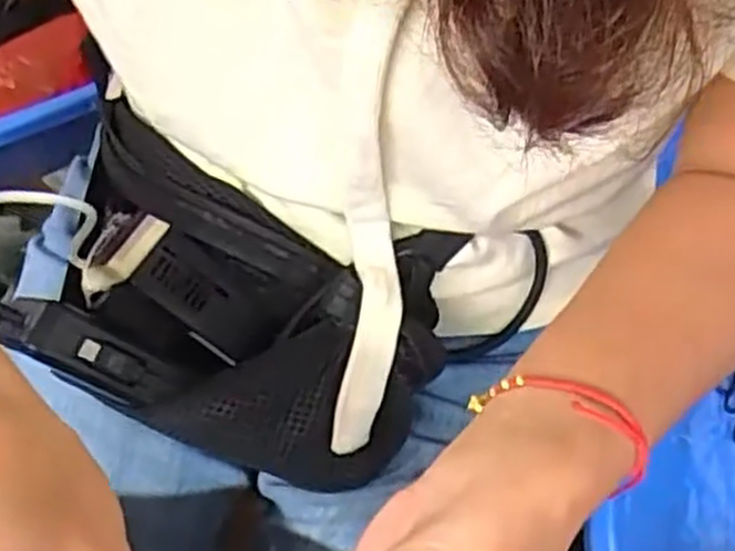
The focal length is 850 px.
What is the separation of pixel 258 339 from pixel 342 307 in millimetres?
61

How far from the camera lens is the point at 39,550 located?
18.4 centimetres

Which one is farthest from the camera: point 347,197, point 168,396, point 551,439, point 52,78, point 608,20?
point 52,78

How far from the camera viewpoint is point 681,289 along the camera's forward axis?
0.280 meters

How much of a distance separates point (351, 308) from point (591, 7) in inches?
6.51

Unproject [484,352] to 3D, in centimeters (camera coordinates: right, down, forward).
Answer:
(5.6, 3.7, 40.5)

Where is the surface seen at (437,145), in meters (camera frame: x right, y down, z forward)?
(0.023, -0.043, 0.282)

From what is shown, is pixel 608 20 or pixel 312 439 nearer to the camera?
pixel 608 20

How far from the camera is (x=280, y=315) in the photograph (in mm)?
376

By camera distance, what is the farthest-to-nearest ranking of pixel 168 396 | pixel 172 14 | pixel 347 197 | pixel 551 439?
pixel 168 396 → pixel 347 197 → pixel 172 14 → pixel 551 439

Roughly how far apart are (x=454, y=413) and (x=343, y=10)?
0.722 ft

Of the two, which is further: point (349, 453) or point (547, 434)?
point (349, 453)

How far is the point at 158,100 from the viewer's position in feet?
1.074

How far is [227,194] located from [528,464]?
0.194m

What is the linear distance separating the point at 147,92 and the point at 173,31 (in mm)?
38

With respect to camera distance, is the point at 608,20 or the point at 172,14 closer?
the point at 608,20

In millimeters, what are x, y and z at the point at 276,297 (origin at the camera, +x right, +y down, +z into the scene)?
(-40, 9, 373)

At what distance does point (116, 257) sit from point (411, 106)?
0.156 metres

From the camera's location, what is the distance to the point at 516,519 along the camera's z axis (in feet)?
0.676

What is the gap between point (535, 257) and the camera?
39.6cm

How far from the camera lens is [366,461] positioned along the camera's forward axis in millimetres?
383

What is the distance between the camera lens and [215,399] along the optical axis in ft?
1.192

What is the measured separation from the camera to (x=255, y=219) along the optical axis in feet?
1.183
